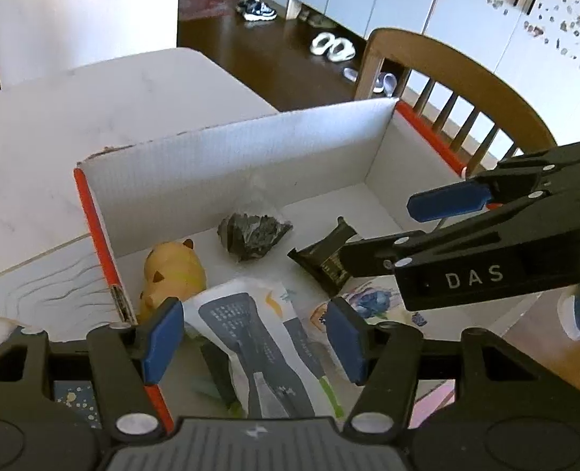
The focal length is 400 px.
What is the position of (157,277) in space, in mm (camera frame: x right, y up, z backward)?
(-87, -28, -255)

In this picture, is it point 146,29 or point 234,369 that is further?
point 146,29

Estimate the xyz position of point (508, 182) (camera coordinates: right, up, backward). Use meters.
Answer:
(0.118, 0.026, -0.190)

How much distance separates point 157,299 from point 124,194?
7.7cm

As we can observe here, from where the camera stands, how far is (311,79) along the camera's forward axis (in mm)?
1986

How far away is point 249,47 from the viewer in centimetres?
208.9

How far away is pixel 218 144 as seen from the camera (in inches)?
10.74

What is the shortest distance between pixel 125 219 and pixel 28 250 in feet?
0.35

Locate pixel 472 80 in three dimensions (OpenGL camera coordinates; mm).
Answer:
(349, 283, -659)

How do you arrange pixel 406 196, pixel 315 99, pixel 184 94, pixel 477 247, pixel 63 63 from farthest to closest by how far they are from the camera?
pixel 315 99, pixel 63 63, pixel 184 94, pixel 406 196, pixel 477 247

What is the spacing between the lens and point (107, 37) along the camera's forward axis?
102.9 centimetres

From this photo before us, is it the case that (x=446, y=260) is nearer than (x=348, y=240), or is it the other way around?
(x=446, y=260)

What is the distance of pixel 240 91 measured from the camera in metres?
0.48

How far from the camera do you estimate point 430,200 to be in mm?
208

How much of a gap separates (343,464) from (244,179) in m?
0.28

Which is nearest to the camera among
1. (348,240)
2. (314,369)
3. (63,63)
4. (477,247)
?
(477,247)

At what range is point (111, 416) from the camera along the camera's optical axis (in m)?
0.06

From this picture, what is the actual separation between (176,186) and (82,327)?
0.13 meters

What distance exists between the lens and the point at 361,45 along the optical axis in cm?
210.6

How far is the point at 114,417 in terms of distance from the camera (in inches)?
2.37

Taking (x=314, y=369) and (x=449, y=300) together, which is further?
(x=314, y=369)

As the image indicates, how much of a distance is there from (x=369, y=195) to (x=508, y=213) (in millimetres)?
273

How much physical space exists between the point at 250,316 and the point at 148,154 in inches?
4.82
